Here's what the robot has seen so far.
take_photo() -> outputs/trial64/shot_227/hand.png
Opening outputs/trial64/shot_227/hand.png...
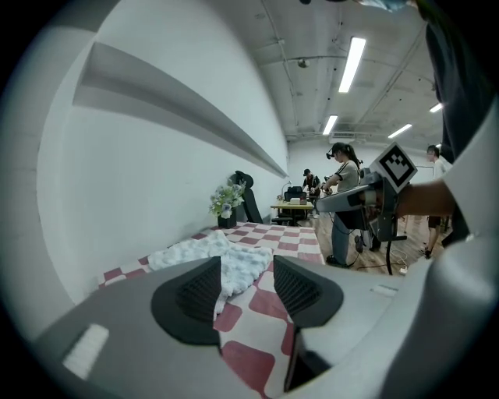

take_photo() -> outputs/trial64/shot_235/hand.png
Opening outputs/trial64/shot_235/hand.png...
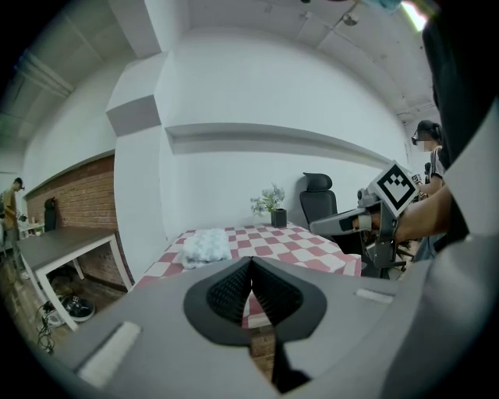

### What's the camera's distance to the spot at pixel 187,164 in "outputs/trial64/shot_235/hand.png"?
around 3 feet

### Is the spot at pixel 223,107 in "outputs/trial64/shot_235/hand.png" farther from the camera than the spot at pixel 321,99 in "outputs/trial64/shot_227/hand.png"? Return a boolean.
false

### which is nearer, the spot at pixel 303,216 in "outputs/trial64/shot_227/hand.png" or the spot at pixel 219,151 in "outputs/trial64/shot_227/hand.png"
the spot at pixel 219,151 in "outputs/trial64/shot_227/hand.png"

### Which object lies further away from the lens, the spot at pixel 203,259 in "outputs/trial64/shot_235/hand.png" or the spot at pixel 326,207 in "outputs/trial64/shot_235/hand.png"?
the spot at pixel 326,207 in "outputs/trial64/shot_235/hand.png"

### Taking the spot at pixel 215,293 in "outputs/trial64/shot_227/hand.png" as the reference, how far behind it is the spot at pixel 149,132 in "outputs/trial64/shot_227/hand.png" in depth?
around 1 foot

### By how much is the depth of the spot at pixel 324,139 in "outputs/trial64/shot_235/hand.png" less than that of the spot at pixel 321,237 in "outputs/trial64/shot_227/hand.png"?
3 feet

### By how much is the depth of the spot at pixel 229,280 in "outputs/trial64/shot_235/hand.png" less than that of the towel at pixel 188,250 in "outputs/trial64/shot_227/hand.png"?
1 foot

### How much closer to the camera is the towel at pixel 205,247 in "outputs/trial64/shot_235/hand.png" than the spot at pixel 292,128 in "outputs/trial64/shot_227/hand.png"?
11 feet

